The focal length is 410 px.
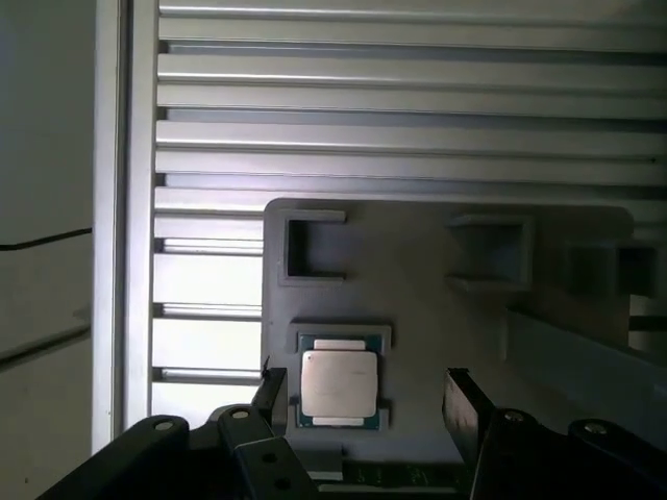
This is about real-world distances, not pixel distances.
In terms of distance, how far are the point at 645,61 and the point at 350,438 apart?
11.24 inches

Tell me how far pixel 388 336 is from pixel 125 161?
19.0 cm

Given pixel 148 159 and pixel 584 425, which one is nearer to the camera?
pixel 584 425

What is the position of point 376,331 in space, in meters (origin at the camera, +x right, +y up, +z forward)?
(0.024, -0.043, 0.231)

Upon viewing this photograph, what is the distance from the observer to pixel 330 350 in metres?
0.229

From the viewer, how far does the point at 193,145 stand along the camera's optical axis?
0.248 meters

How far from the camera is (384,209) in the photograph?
0.241 meters

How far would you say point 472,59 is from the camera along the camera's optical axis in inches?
9.63

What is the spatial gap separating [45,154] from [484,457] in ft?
4.372

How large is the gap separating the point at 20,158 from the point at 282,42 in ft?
3.901

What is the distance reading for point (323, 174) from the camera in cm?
24.7

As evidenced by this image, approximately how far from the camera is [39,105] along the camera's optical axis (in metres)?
1.094

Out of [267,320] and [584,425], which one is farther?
[267,320]

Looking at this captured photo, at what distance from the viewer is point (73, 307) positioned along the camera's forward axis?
3.619ft

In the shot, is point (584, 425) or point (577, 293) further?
point (577, 293)

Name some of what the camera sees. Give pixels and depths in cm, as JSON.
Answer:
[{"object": "cpu", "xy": [338, 383], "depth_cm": 22.9}, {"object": "grey fixture tray", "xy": [417, 302], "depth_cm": 24.2}]

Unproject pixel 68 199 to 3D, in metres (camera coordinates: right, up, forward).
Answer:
(-0.719, 0.150, 1.101)

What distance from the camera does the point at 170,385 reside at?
0.826 feet
